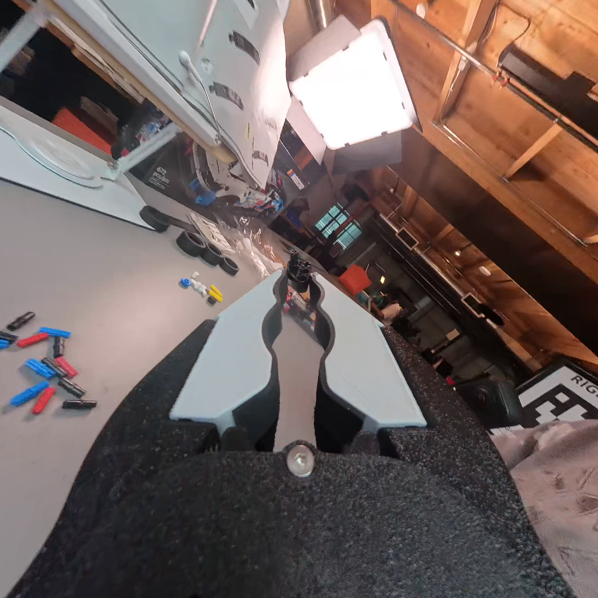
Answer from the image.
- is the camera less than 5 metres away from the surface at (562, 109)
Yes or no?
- Yes
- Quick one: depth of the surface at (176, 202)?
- Its depth is about 0.56 metres.
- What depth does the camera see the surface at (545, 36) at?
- 2.18 metres, roughly.
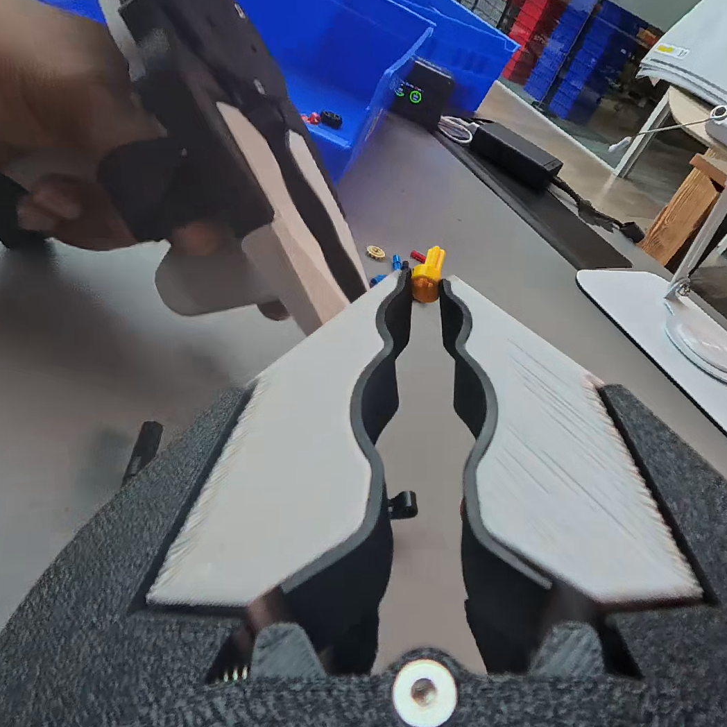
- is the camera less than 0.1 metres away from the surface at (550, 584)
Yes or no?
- Yes
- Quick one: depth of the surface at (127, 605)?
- Its depth is about 0.07 metres.
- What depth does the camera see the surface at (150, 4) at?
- 0.17 metres, roughly.
